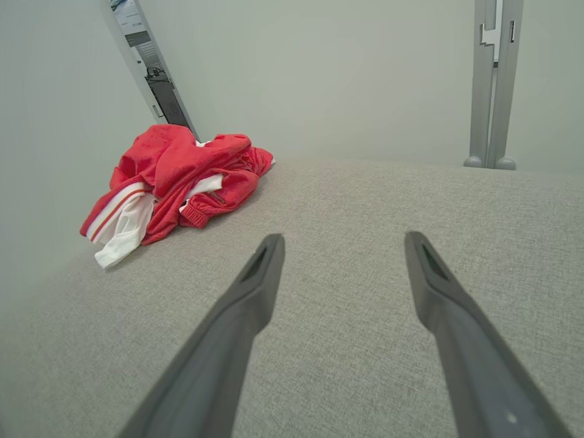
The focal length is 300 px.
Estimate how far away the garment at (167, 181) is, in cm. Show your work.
True size ≈ 23.5 cm
Opposite edges: (80, 230), (247, 137)
Size in the image = √((247 - 80)² + (230 - 137)²) = 191 px
Distance from the camera = focal length × true size / size in the image = 300 × 23.5 / 191 = 36.9 cm
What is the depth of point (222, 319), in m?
0.072
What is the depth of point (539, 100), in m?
0.555
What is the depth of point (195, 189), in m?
0.374
